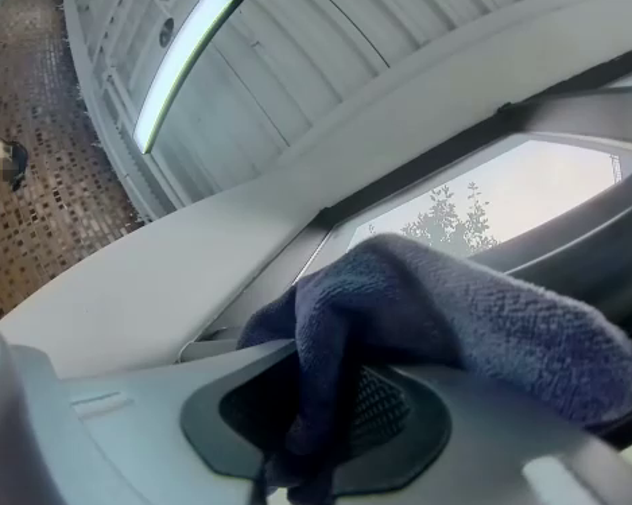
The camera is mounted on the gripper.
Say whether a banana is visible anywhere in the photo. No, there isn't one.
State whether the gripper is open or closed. The gripper looks closed, pinching some fabric.
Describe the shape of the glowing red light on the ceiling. The ceiling light is a long strip, but it glows white rather than red.
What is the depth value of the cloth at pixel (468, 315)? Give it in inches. I'd estimate 2.2 in.
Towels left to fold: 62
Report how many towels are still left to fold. There are 62 towels left to fold.
